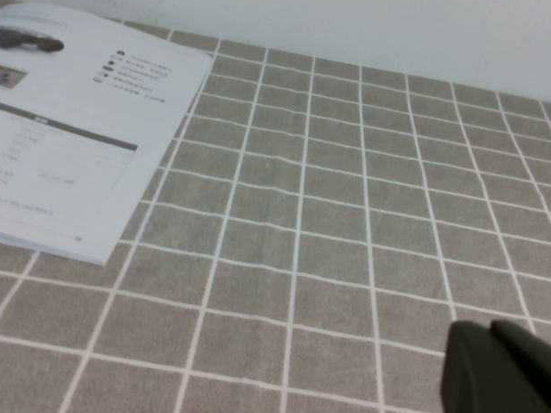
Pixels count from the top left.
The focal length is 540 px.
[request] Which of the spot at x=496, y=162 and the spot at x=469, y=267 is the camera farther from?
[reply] spot at x=496, y=162
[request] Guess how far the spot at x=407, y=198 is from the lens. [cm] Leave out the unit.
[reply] 41.1
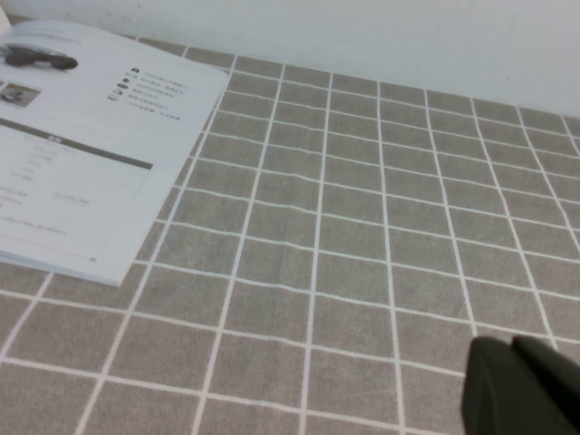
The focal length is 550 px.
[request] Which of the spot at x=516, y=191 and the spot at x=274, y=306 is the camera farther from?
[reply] spot at x=516, y=191
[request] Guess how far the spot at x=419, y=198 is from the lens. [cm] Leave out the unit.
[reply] 42.6
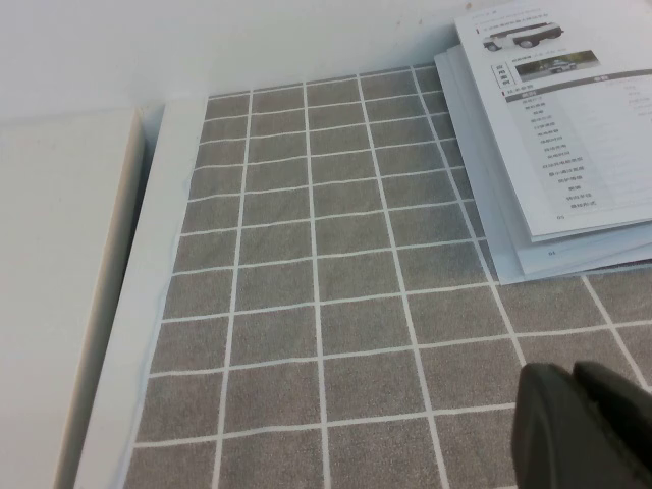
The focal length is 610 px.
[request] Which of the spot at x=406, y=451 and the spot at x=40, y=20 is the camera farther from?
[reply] spot at x=40, y=20
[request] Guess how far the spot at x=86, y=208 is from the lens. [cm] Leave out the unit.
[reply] 48.9
